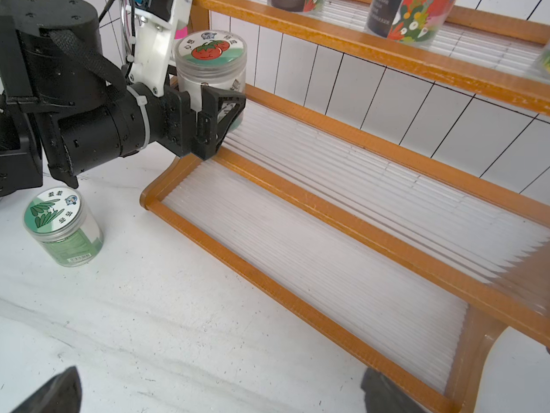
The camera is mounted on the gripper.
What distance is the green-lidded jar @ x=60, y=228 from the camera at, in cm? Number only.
34
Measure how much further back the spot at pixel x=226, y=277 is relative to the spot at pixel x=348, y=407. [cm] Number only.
7
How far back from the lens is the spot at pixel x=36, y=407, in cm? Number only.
6
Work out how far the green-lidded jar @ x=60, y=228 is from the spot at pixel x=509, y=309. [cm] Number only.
48
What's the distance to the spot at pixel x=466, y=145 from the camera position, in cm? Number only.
57
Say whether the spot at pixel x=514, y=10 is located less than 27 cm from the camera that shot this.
No
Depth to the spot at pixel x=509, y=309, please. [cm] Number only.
28
